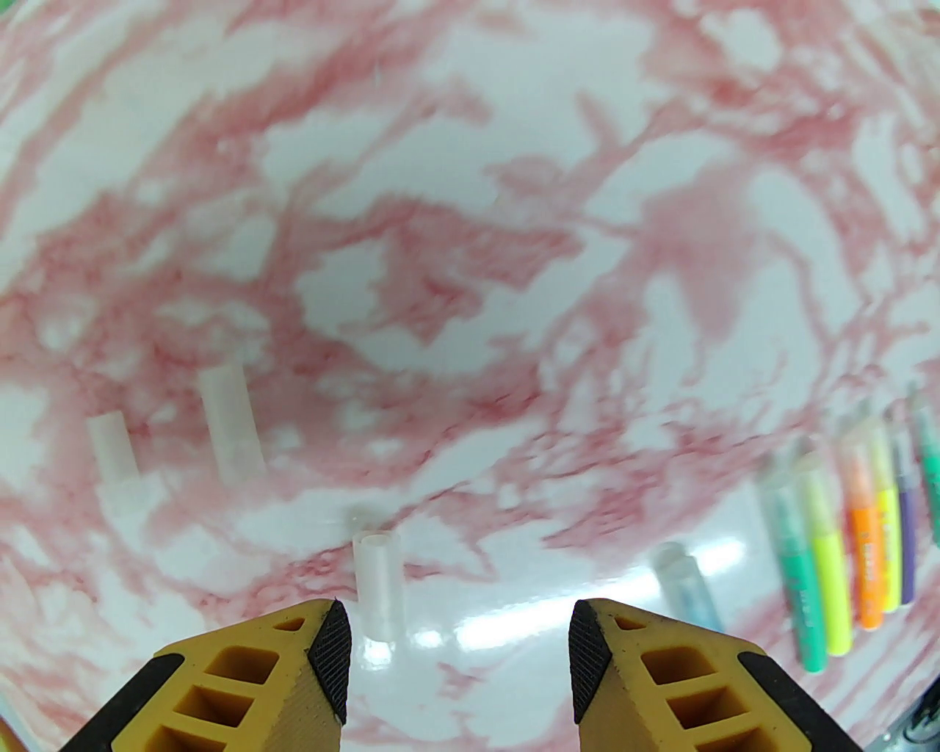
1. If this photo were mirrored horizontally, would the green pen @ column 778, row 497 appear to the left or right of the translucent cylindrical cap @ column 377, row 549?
left
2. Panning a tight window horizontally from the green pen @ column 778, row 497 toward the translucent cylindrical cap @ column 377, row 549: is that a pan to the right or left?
left
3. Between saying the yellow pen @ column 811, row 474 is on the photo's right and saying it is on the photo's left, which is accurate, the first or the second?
the first
